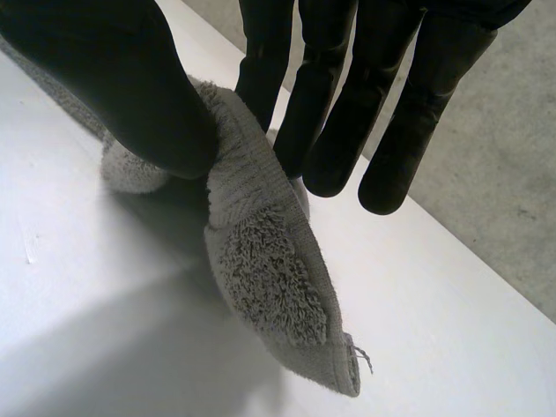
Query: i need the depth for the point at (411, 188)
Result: Its depth is about 26.5 in.
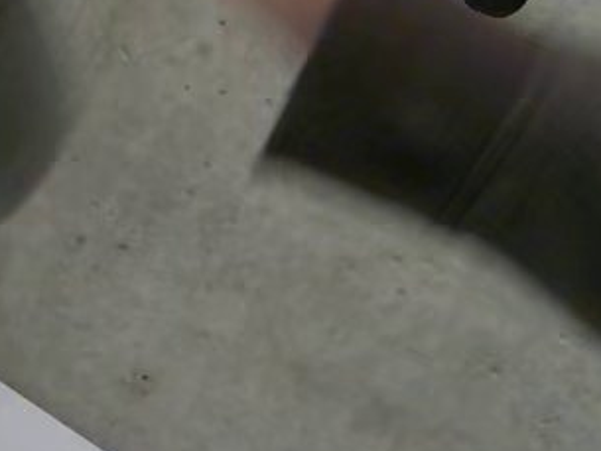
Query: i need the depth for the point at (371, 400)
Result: Its depth is about 26.9 in.
